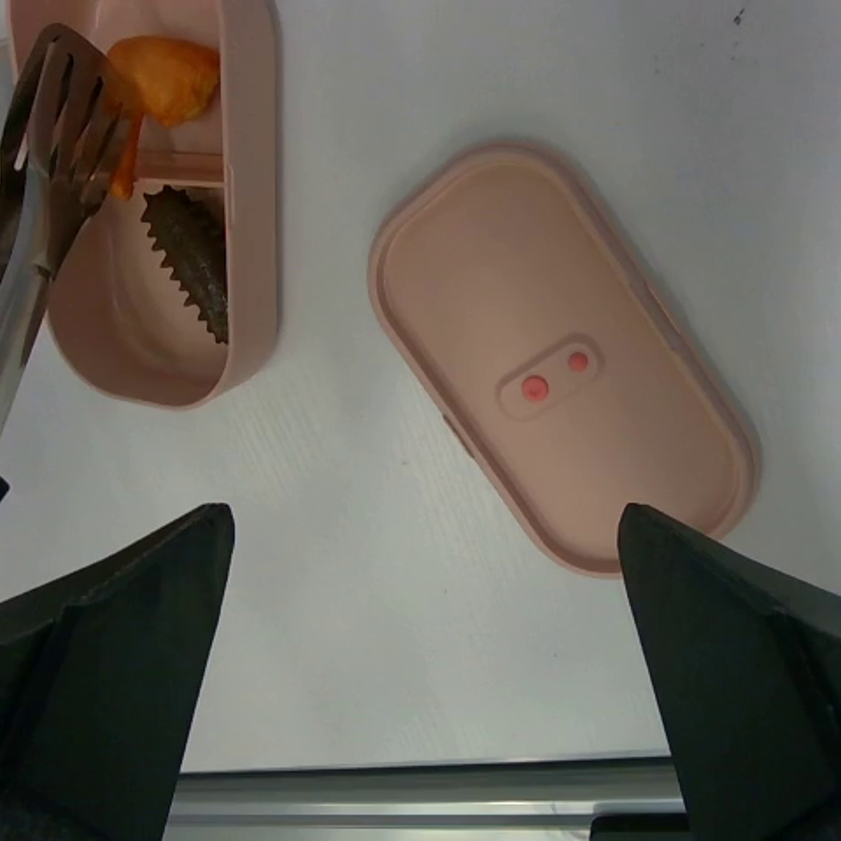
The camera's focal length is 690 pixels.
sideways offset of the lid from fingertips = right: 56mm
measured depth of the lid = 278mm
